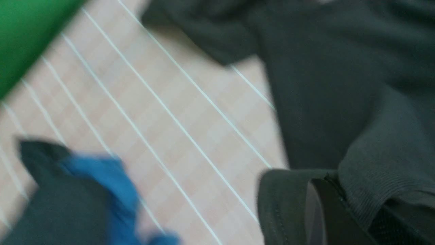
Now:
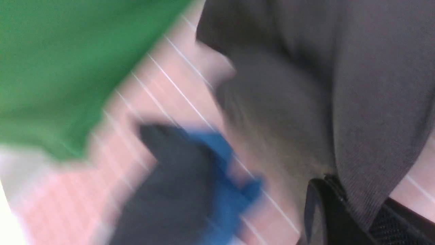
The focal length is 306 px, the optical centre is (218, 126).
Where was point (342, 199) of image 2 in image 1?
on the gripper
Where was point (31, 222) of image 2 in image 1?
out of view
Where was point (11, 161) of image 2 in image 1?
out of view
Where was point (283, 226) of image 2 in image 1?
out of view
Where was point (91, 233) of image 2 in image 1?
out of view
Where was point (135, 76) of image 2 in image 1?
[27, 80]
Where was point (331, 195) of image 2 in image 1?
on the gripper
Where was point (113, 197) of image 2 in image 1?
out of view
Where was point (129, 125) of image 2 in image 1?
[11, 141]
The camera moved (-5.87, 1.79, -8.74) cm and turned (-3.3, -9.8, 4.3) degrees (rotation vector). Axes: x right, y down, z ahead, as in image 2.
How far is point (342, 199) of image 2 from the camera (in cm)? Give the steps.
Match in image 1: it moves with the camera, so can't triangulate
Depth: about 9.9 cm
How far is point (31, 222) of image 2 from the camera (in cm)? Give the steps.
Match in image 1: out of view, so can't triangulate
Depth: about 75.8 cm
